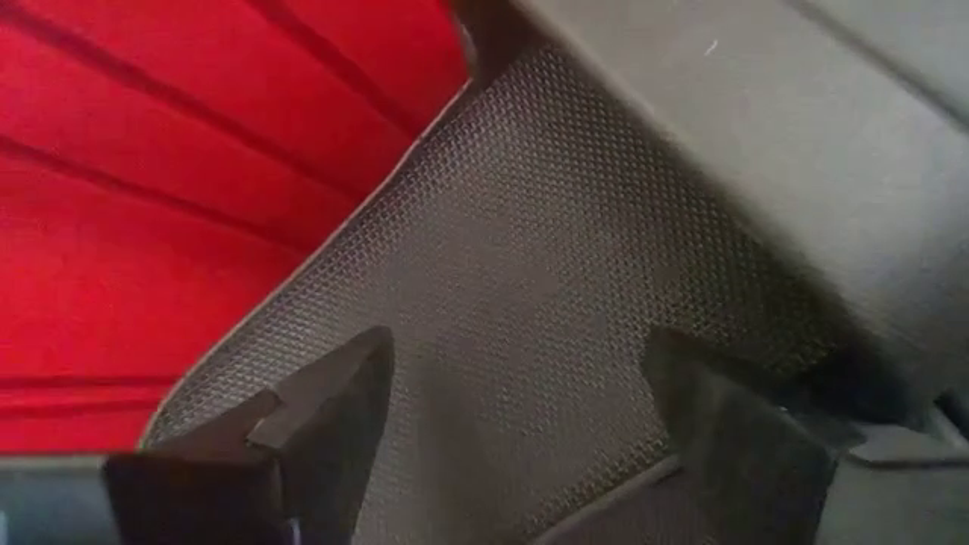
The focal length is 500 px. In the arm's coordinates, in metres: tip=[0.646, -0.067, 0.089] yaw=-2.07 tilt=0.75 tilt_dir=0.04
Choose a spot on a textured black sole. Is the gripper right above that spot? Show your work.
Textured black sole: at (530, 288)
Spot straight below the gripper: (538, 356)
Error right in the picture ≈ -0.001 m
Error up in the picture ≈ 0.016 m
Picture right, in the arm's axes = (cos(yaw), sin(yaw)) = (cos(-2.07), sin(-2.07)) = (-0.479, -0.878)
Picture up, in the arm's axes = (-sin(yaw), cos(yaw)) = (0.878, -0.479)
Move = error right × picture right + error up × picture up = -0.001 × (-0.479, -0.878) + 0.016 × (0.878, -0.479) = (0.015, -0.007) m
New position = tip + move = (0.646, -0.067) + (0.015, -0.007) = (0.661, -0.074) m
Length of the move = √(0.015² + (-0.007)²) = 0.017 m
Lined up (within 0.02 m)? 0.017 < 0.02, so yes
